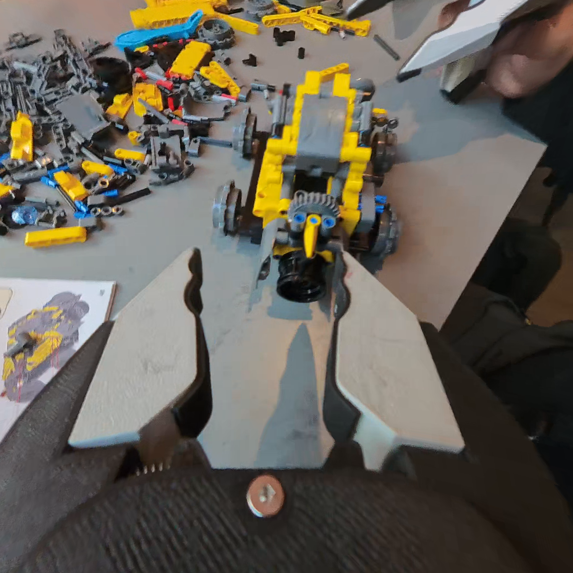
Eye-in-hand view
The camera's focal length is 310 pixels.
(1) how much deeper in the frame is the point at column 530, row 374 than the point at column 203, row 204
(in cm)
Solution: about 3.7 centimetres
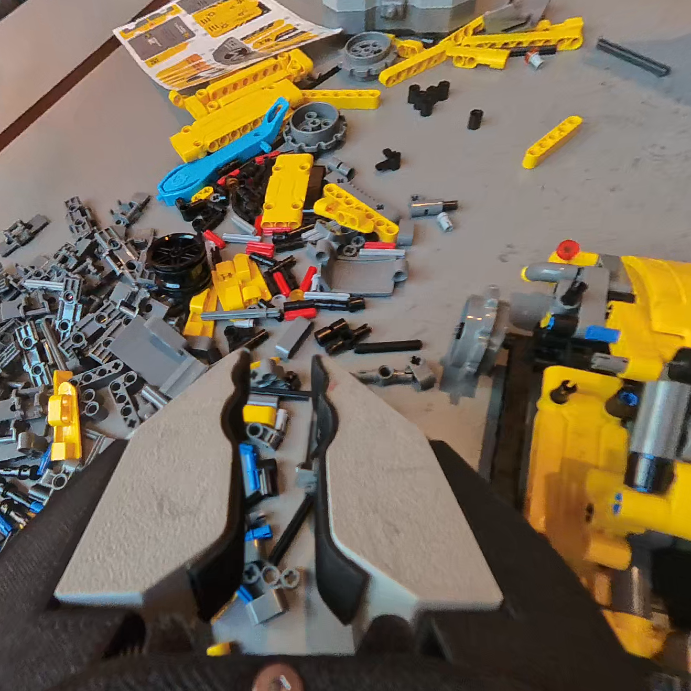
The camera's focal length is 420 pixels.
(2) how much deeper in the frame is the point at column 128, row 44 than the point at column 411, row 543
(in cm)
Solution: about 30.8 centimetres
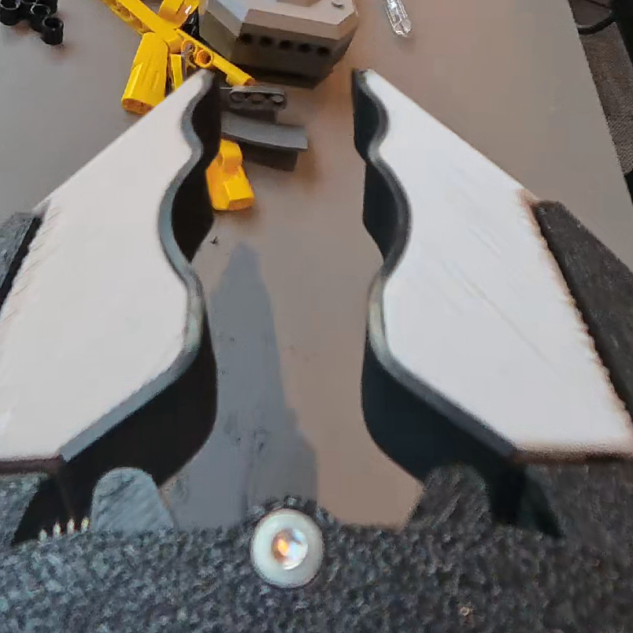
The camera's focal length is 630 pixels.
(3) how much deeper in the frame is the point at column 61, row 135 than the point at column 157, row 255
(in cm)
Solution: about 11.8 centimetres
